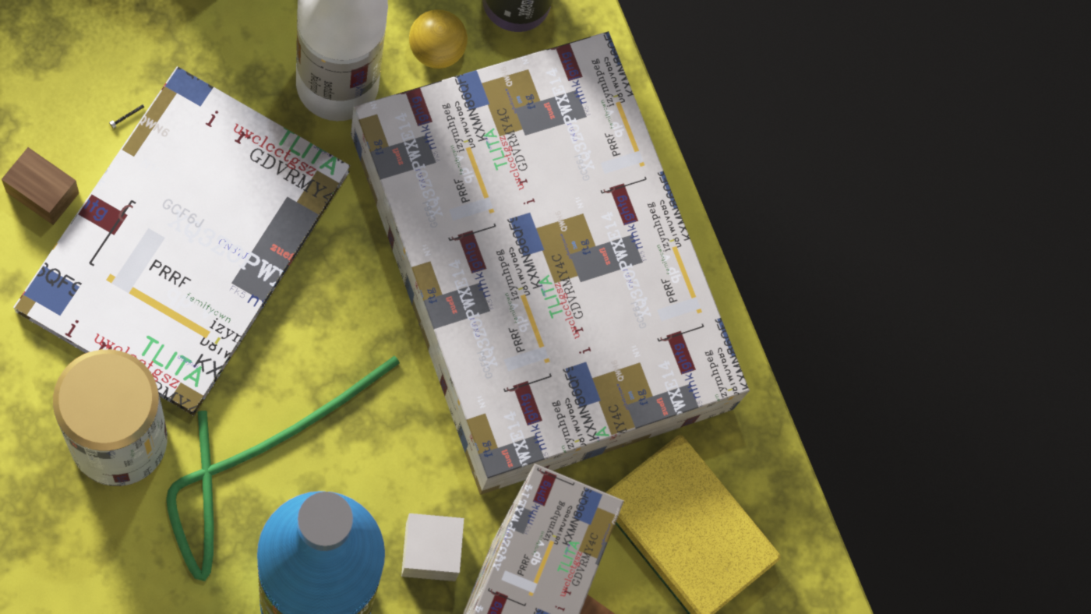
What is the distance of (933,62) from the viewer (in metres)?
2.44

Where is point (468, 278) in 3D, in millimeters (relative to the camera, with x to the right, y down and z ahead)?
(-53, -19, 1502)

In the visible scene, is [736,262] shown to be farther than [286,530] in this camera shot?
Yes

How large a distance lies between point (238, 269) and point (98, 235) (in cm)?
10.0

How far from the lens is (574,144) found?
1.54 metres

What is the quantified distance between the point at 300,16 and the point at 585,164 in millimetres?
227

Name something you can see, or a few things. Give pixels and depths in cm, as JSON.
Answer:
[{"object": "box", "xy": [545, 260], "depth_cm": 151.2}, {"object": "block", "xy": [40, 185], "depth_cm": 151.6}]

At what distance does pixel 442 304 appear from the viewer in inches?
58.85

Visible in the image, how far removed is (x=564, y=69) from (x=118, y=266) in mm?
341

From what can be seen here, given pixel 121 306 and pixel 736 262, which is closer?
pixel 121 306

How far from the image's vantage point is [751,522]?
1.51 m

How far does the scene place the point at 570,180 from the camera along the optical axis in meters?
1.53

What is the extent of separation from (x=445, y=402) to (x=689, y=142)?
0.91 meters

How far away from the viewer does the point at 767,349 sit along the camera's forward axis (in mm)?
2330

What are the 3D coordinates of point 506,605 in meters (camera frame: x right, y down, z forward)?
(-0.022, 0.169, 1.239)

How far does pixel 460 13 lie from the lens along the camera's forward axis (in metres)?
1.62

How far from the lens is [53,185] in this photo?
151.7cm

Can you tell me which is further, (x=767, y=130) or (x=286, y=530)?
(x=767, y=130)
